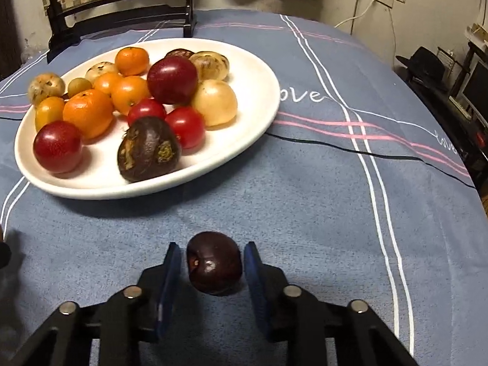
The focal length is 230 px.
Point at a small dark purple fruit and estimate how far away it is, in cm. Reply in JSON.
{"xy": [213, 263], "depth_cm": 10.4}
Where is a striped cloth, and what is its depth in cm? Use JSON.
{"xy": [345, 209], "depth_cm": 14.1}
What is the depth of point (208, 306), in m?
0.109
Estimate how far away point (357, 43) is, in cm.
36.6
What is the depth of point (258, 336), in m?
0.098
